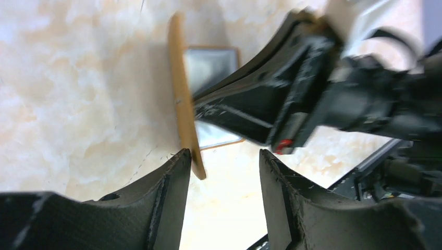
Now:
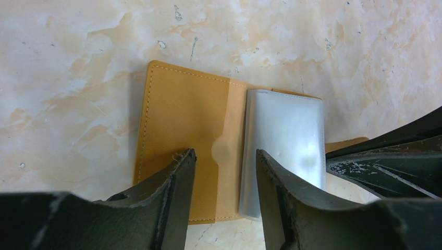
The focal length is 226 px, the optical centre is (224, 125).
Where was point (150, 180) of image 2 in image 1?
on the gripper
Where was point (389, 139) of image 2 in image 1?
moved
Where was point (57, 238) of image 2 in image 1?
on the gripper
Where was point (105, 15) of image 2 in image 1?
out of view
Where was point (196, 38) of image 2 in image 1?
out of view
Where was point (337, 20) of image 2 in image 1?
out of view
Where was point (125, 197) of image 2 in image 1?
on the gripper
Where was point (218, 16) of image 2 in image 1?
out of view
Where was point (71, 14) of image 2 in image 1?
out of view
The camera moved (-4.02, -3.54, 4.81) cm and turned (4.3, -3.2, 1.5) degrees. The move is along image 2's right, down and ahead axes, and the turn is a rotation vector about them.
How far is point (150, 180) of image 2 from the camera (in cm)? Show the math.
Match in image 1: it moves with the camera, so can't triangulate
Depth by eye ≈ 9.2 cm
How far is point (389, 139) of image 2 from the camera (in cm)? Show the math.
Match in image 1: it moved, so can't triangulate
Depth by eye ≈ 16.4 cm
